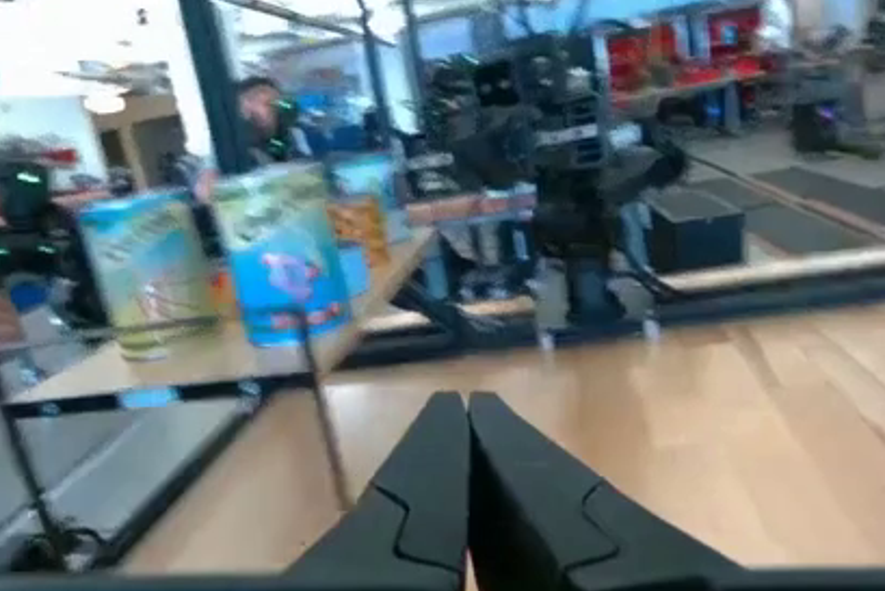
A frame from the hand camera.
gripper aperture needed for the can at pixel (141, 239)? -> 6.4 cm
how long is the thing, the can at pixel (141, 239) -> 9.0 cm
